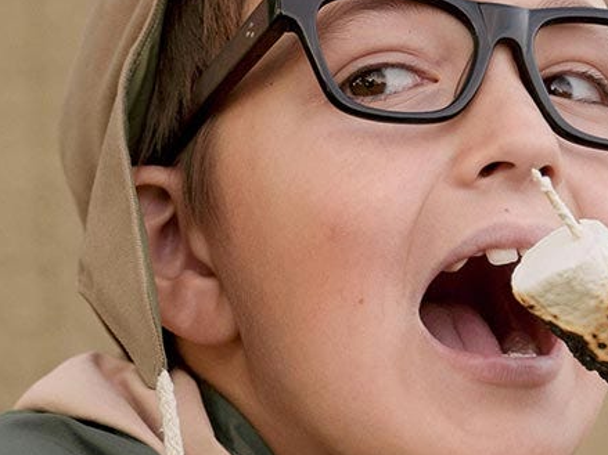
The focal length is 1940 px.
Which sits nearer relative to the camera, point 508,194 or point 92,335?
point 508,194

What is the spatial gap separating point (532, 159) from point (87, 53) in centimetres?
55

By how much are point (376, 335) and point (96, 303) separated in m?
0.35

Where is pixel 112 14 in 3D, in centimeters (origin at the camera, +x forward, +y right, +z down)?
(212, -20, -23)

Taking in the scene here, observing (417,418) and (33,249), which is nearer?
(417,418)

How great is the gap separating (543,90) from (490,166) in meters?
0.10

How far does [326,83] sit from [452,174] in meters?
0.15

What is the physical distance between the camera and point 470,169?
1.83m

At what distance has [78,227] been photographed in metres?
3.18

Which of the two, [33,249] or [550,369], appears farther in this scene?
[33,249]

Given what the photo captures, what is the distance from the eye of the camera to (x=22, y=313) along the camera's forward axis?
3.11 meters

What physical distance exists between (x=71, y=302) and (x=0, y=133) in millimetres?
299

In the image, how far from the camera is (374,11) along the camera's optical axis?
1.91m

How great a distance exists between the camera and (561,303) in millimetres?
1698

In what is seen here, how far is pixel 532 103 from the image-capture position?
74.3 inches

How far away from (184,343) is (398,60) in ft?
1.38

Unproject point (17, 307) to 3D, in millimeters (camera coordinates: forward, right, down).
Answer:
(3104, -449, 127)

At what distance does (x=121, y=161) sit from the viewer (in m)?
1.96

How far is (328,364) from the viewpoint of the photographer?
6.09 ft

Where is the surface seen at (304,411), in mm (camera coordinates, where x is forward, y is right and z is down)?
(1902, 0, 180)

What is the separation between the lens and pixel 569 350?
1782 mm
